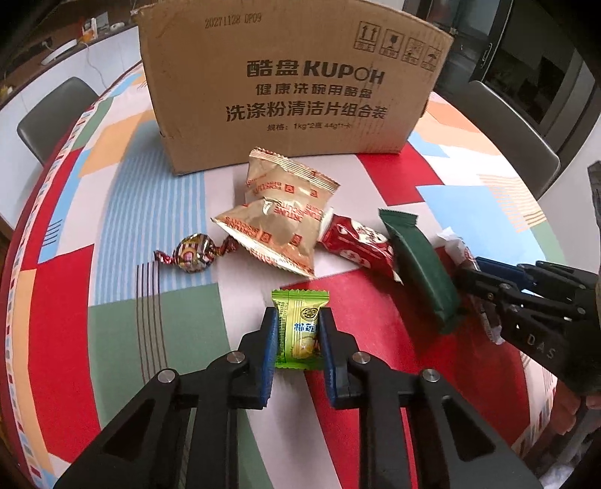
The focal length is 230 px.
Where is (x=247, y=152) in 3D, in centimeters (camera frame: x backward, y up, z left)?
(-17.7, 8.6, 4.2)

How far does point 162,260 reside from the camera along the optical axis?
12.6 cm

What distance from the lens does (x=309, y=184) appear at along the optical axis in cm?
14.4

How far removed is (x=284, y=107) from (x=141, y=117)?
0.828ft

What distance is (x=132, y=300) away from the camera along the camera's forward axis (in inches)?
4.91

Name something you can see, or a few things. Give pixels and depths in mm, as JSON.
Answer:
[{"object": "open cardboard box", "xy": [293, 87], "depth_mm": 131}, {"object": "small light-green candy packet", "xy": [301, 301], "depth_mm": 120}, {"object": "patterned tablecloth", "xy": [158, 331], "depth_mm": 119}, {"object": "red packet", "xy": [357, 245], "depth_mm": 140}, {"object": "round foil candy", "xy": [194, 252], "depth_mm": 128}]

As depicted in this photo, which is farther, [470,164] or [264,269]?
[470,164]

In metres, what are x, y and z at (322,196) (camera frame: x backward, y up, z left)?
(-0.145, 0.038, -0.016)

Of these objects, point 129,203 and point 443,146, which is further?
point 443,146

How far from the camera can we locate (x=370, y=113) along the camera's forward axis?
16.4 centimetres

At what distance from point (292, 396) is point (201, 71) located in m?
0.20

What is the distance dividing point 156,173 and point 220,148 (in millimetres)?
73

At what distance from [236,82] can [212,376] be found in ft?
0.53

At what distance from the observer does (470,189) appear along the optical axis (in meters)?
0.22

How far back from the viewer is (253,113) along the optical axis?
0.470 feet

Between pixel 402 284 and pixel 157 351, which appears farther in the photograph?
pixel 402 284

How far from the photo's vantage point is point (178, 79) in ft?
0.33

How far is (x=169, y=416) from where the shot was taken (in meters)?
0.05
